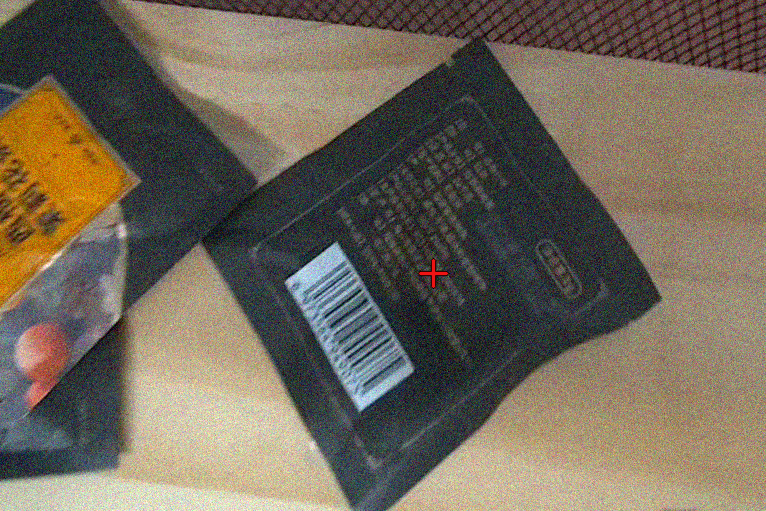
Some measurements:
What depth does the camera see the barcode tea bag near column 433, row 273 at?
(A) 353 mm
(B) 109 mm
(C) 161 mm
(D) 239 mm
C

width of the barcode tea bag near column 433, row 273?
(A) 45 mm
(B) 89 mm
B

